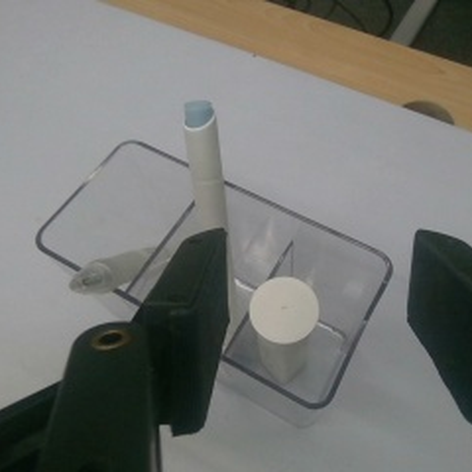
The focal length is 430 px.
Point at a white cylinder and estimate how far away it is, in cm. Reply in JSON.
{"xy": [286, 313], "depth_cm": 16.0}
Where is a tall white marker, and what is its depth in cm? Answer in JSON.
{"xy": [207, 168], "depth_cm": 16.2}
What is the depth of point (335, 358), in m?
0.24
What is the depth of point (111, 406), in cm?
5.4
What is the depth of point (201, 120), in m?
0.15
